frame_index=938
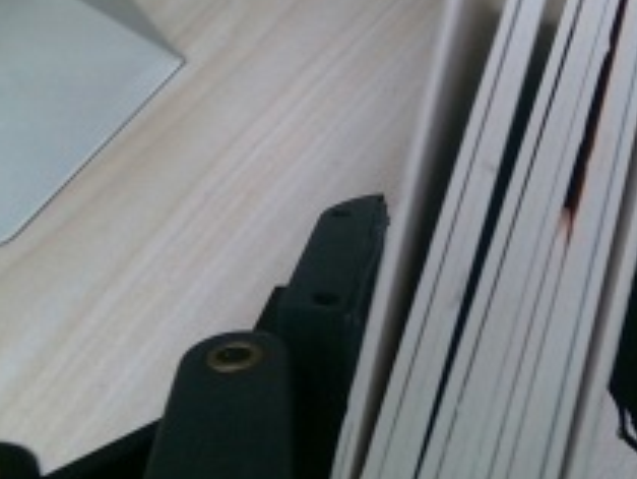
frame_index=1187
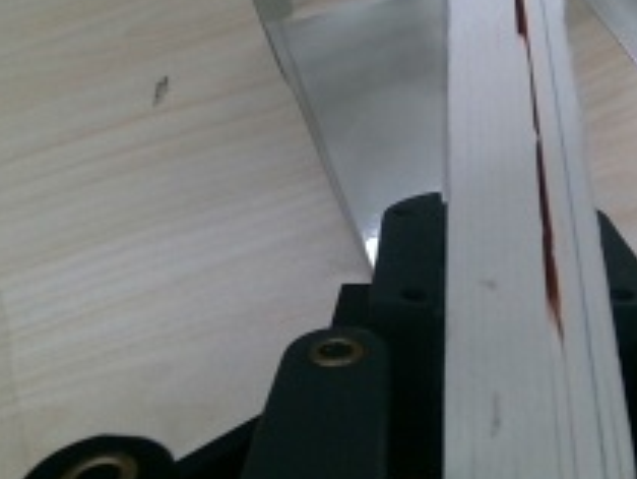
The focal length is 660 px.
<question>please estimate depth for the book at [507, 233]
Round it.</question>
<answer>About 3 inches.</answer>
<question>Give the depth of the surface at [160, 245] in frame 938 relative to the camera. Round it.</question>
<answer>About 8 inches.</answer>
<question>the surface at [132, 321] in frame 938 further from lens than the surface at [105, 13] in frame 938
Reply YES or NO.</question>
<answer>NO.</answer>
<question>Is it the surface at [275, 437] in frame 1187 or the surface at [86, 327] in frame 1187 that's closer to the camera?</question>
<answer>The surface at [275, 437] in frame 1187.</answer>
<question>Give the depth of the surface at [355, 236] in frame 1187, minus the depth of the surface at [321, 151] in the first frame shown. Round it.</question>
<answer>2 inches.</answer>
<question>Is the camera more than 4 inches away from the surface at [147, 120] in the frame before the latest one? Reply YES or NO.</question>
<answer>YES.</answer>
